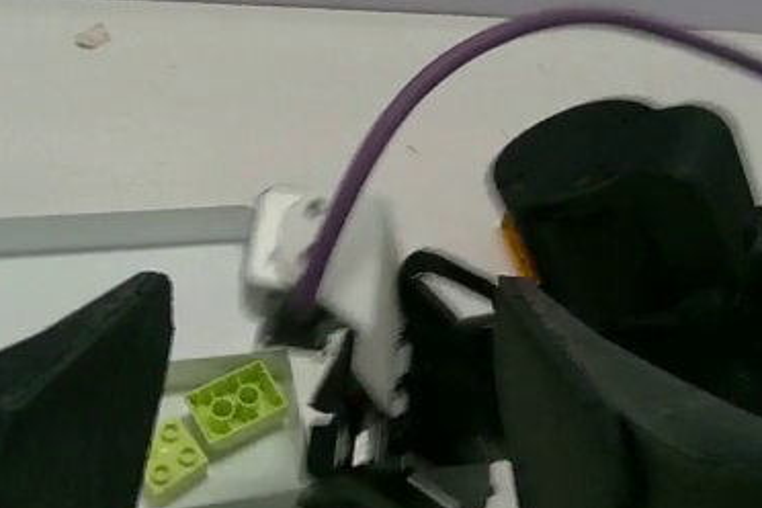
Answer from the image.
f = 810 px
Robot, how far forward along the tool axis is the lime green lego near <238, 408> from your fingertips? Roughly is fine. 4 in in the pointing direction.
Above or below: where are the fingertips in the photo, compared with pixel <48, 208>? The fingertips appear below pixel <48, 208> in the photo.
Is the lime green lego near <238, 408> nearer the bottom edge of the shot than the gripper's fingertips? Yes.
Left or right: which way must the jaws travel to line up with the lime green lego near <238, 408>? The lime green lego near <238, 408>? left.
